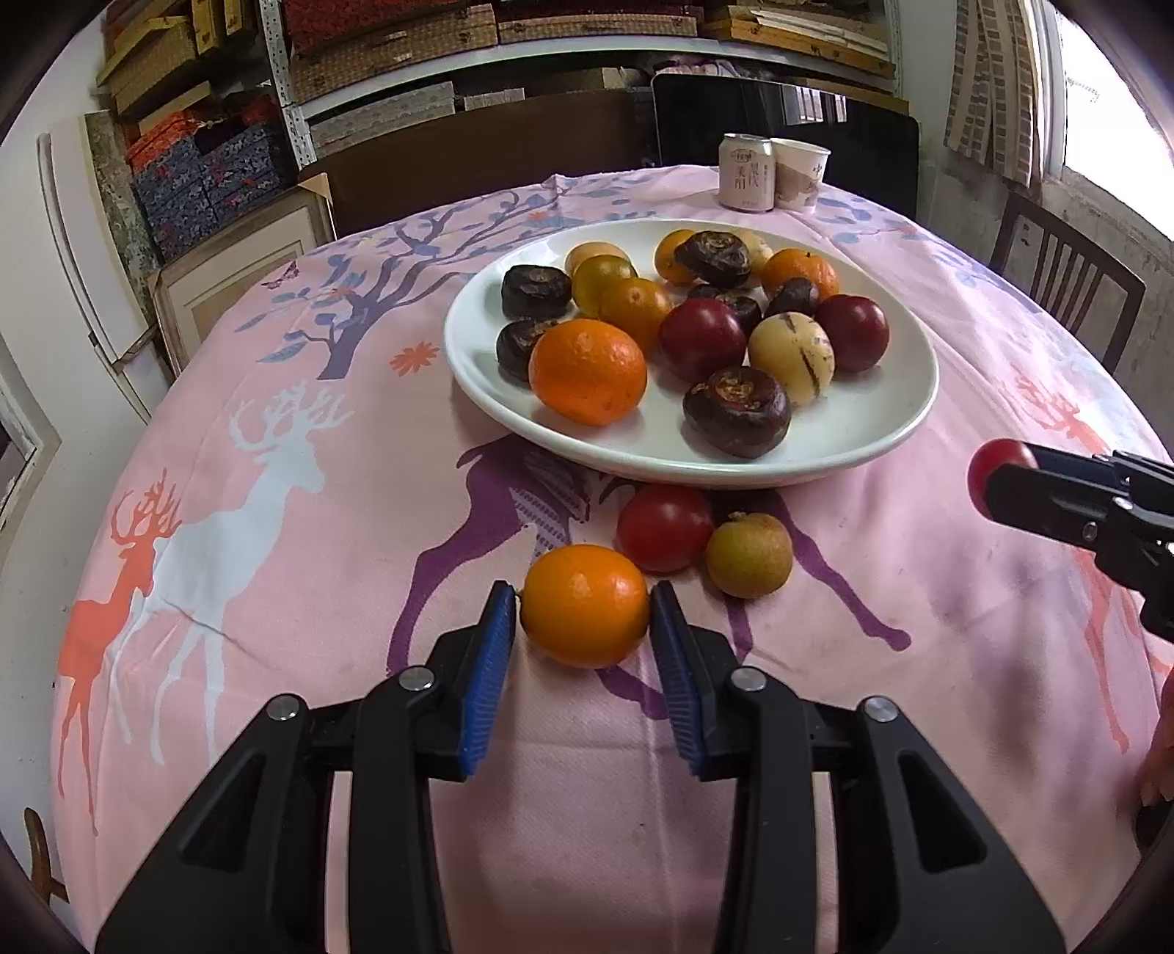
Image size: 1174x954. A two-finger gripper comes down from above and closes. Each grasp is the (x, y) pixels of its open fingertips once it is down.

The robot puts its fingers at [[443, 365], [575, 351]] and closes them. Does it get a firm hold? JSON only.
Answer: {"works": true}

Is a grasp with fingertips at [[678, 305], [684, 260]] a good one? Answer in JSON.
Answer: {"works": true}

